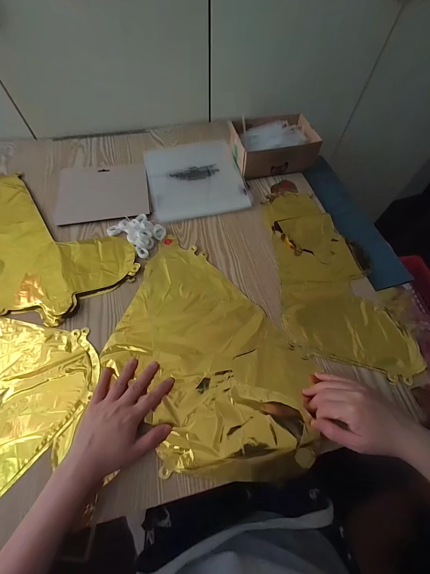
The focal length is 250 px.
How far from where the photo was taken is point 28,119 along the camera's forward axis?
2.023ft

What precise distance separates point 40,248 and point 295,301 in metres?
0.498

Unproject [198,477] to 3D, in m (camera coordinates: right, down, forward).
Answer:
(-0.022, 0.248, 0.327)

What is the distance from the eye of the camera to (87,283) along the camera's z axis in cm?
45.5

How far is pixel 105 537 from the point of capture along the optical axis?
479 mm

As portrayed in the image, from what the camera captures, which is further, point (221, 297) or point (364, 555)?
point (364, 555)

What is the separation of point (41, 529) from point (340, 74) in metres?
1.195

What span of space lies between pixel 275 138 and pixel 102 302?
527 millimetres

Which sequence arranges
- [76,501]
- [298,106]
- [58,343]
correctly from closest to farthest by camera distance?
[76,501]
[58,343]
[298,106]

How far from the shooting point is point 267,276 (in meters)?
0.475

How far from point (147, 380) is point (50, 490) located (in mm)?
153

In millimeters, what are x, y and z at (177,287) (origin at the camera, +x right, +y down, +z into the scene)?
(-68, 0, 460)

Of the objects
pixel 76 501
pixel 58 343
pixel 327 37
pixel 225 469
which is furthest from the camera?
pixel 327 37

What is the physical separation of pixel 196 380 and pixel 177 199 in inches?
15.85

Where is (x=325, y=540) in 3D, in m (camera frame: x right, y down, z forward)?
(0.181, 0.416, 0.412)

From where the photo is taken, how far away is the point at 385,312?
45.0cm

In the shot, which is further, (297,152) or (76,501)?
(297,152)

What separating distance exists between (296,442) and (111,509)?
9.72 inches

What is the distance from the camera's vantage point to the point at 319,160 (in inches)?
25.57

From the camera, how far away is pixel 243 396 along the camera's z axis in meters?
0.366

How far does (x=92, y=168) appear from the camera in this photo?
1.972 feet

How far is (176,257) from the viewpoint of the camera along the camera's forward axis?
0.489 metres

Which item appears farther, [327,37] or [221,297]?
[327,37]
